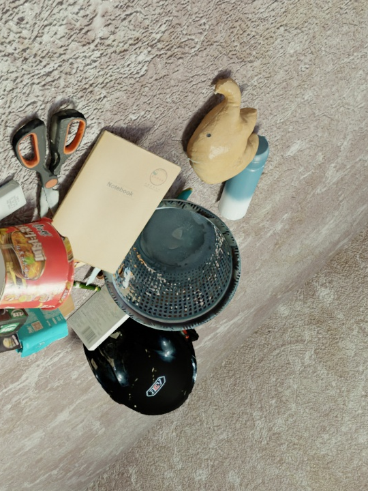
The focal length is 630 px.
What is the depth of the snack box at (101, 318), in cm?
132.4
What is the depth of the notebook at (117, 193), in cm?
95.6
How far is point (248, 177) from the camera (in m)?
1.250
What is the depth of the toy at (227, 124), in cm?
106.5
